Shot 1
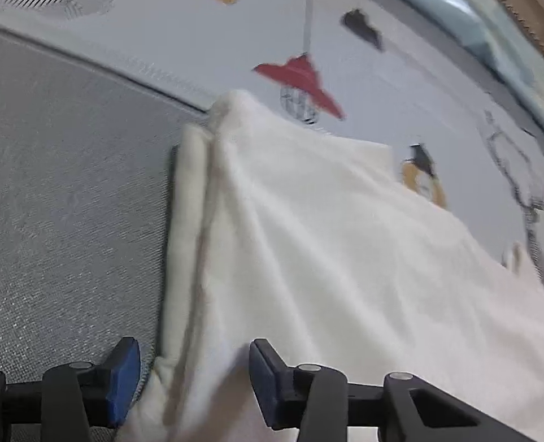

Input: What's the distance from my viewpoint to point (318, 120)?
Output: 12.4 inches.
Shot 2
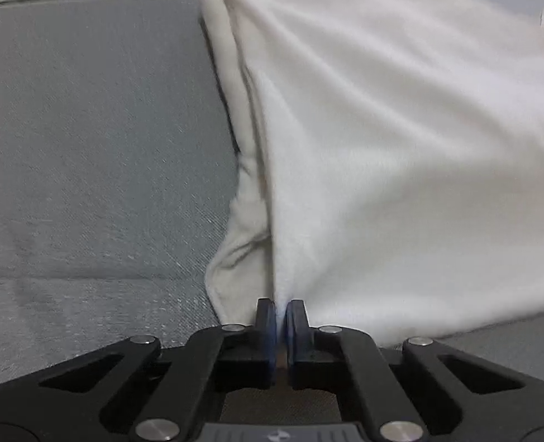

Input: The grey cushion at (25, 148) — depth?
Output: That's 8.4 inches.
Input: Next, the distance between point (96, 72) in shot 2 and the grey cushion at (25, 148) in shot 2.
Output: Close to 2.6 inches.
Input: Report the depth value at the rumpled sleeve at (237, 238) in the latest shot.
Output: I'd say 7.9 inches.
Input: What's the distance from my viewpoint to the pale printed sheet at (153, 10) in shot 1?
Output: Depth: 10.7 inches.
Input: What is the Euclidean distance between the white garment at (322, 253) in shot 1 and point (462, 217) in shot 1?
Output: My estimate is 9.4 inches.
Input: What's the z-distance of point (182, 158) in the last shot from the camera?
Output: I'd say 9.0 inches.
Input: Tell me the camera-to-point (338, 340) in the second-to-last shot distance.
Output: 7.5 inches from the camera.
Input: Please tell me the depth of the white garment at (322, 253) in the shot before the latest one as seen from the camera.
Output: Around 8.1 inches.
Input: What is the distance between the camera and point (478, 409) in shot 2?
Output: The camera is 2.5 inches from point (478, 409) in shot 2.
